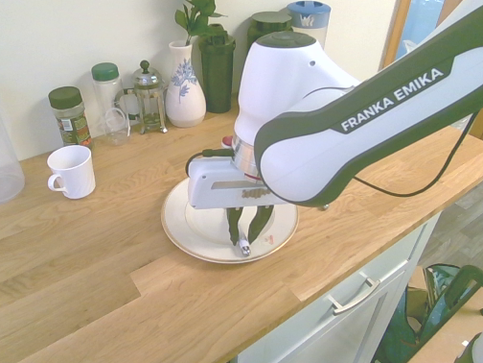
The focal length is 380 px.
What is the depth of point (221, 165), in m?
0.515
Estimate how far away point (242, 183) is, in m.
0.535
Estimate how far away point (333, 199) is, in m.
0.352
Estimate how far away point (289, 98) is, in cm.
42.6
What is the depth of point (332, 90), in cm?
40.0
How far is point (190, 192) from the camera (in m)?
0.529
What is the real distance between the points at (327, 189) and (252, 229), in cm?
29.0
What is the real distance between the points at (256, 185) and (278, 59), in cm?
19.9
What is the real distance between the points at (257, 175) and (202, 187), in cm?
8.0
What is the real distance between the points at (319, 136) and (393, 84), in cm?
7.1
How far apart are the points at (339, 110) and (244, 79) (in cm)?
15.9
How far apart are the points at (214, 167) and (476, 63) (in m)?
0.321
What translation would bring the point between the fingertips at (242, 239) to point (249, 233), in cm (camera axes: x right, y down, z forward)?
1.1, -1.0, -0.3
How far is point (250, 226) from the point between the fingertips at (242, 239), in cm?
2.9
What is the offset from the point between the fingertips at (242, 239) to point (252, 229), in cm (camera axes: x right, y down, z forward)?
1.4, -2.1, -2.1
